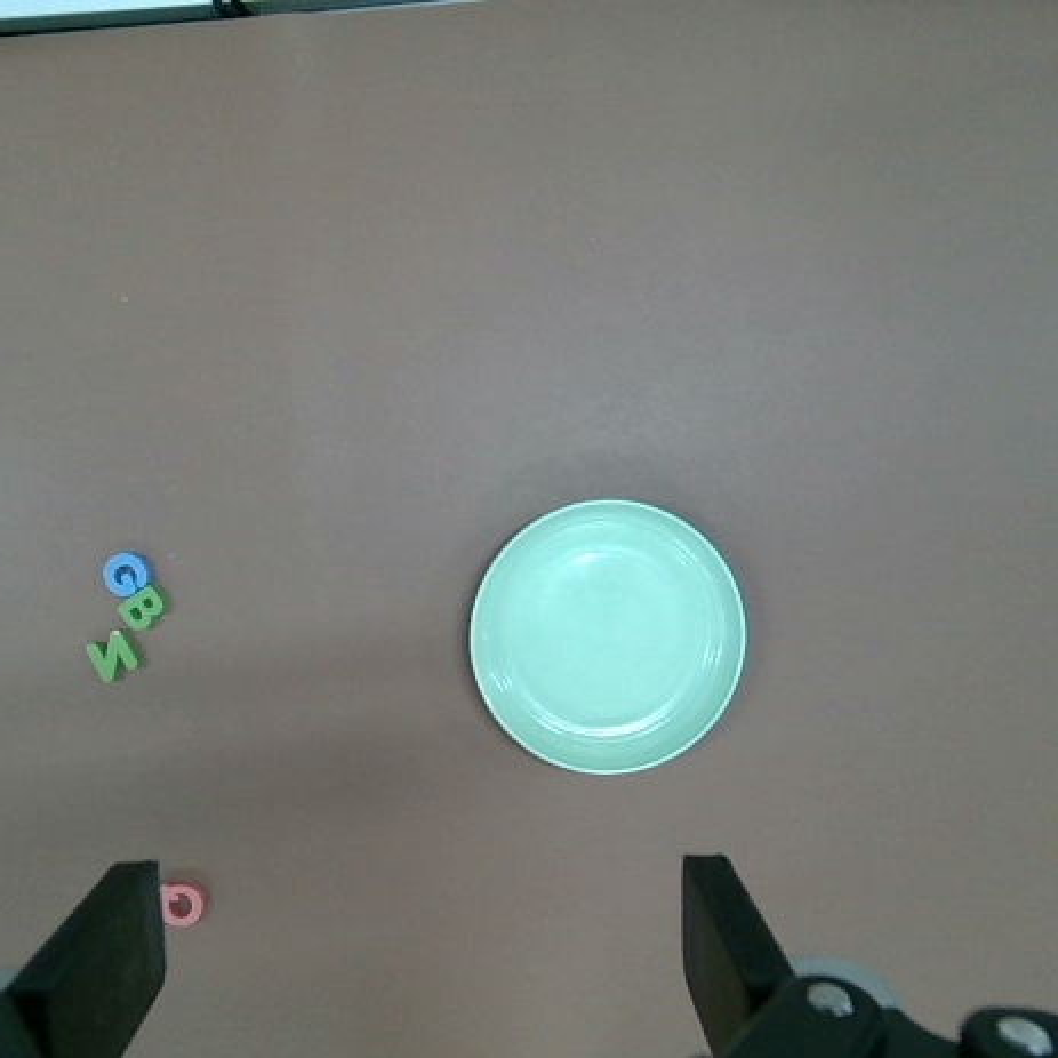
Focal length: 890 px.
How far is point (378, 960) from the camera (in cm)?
66.8
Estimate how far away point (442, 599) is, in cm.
65.4
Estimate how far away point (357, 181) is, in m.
0.638
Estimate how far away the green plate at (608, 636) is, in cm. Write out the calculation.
True span ≈ 19.9 cm
Opposite edges: (469, 637), (746, 637)
Span in pixels = 746 − 469 = 277 px
Depth = focal length × true span / span in pixels = 890 × 19.9 / 277 = 63.9 cm
